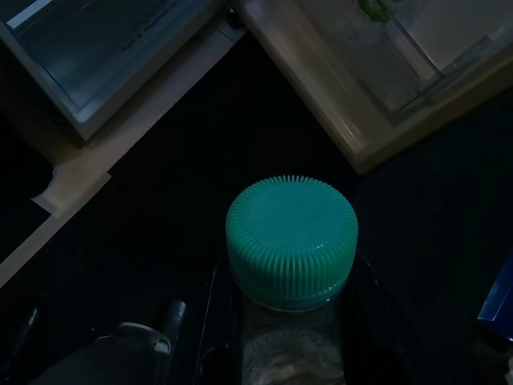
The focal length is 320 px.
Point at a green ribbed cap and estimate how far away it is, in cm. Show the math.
Location: (292, 226)
Edge pixels: (228, 243), (355, 243)
Size in the image = 355 - 228 = 127 px
Real size ~ 2.7 cm
Distance = focal length * real size / size in the image = 320 * 2.7 / 127 = 6.8 cm
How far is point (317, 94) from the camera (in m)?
0.590
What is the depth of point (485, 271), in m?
0.606
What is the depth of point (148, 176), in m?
0.604
